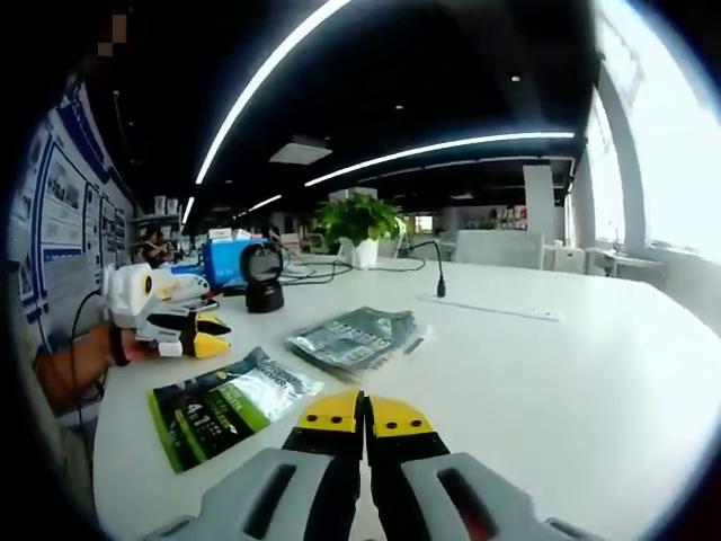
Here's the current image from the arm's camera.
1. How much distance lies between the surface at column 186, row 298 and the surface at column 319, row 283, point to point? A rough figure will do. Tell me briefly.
The distance is about 0.4 m.
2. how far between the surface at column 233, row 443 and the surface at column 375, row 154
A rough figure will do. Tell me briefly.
They're about 4.7 m apart.
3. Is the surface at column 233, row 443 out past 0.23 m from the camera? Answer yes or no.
no
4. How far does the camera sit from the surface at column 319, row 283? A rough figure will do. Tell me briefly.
Roughly 0.7 m from the viewpoint.
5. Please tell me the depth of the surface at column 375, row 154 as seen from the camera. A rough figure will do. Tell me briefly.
Looks like 4.1 m.
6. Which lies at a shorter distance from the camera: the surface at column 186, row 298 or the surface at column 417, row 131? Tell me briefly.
The surface at column 186, row 298 sits closer.
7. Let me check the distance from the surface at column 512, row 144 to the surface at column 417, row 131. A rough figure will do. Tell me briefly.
That's roughly 1.9 m.
